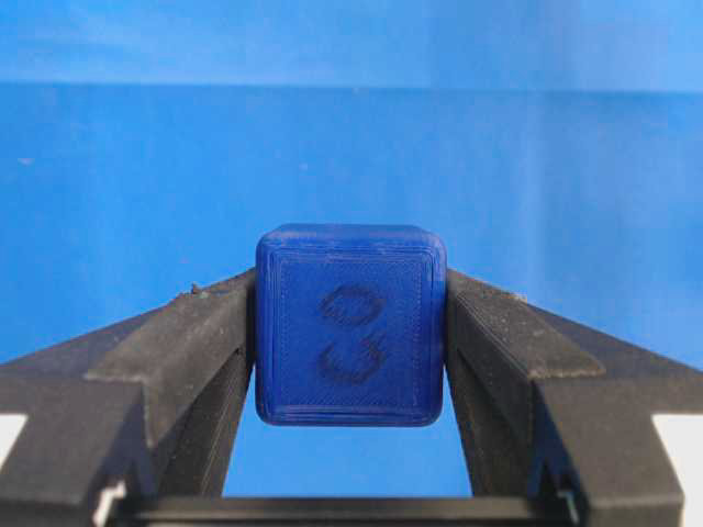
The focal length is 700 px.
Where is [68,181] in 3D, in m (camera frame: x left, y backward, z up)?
(0.133, -0.343, 0.038)

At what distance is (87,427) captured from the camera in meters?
0.090

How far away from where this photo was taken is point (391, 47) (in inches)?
13.26

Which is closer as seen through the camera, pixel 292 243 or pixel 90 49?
pixel 292 243

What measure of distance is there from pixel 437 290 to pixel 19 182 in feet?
0.895

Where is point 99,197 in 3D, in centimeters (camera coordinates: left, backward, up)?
(11.8, -34.4, 3.0)

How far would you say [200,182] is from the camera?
0.344m

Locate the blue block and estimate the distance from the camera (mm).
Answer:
(352, 325), 139 mm

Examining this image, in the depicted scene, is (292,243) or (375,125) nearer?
(292,243)

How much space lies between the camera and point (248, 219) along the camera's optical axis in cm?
34.7

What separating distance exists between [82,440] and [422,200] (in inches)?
10.77

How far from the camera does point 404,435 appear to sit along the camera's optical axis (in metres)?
0.361

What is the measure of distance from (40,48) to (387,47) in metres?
0.167

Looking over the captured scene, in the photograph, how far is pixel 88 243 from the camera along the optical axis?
0.347m

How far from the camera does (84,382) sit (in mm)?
93

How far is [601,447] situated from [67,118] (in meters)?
0.315

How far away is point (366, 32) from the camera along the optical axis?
13.21 inches

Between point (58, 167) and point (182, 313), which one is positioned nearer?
point (182, 313)
